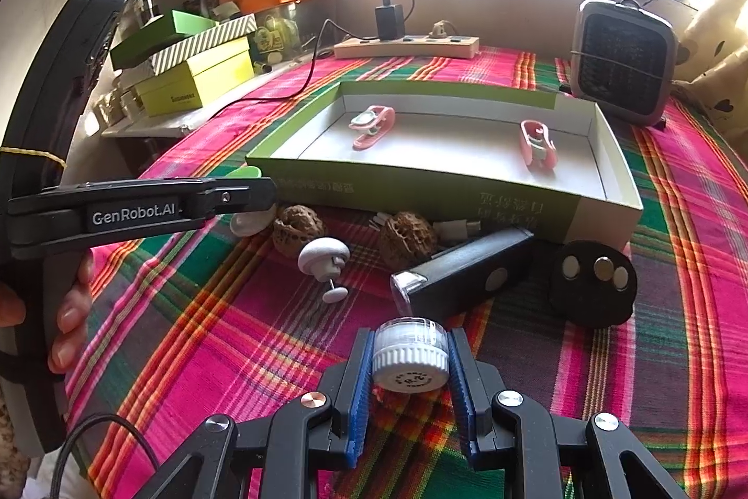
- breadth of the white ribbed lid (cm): 2.6
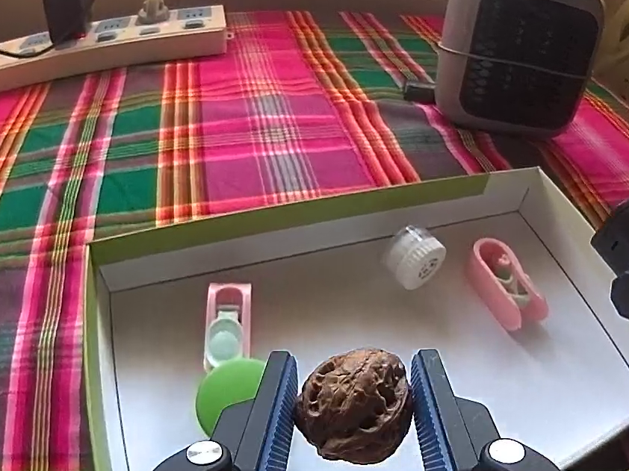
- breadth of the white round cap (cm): 2.6
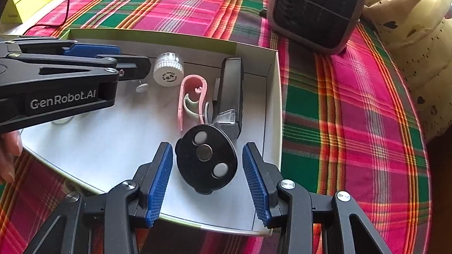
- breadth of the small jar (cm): 2.6
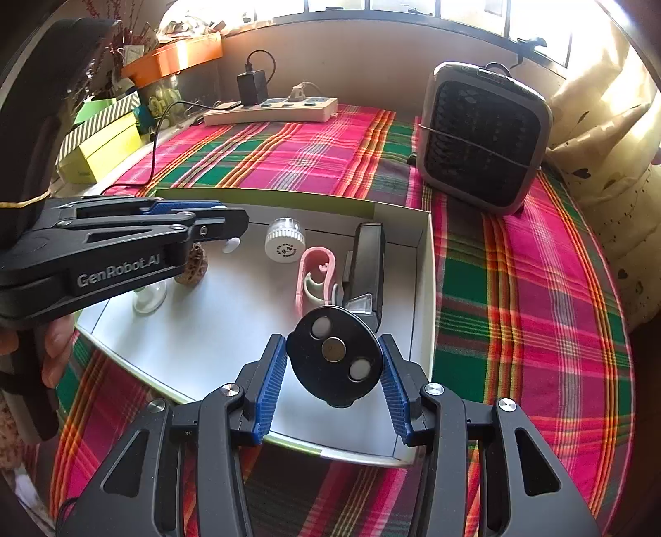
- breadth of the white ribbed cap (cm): 2.6
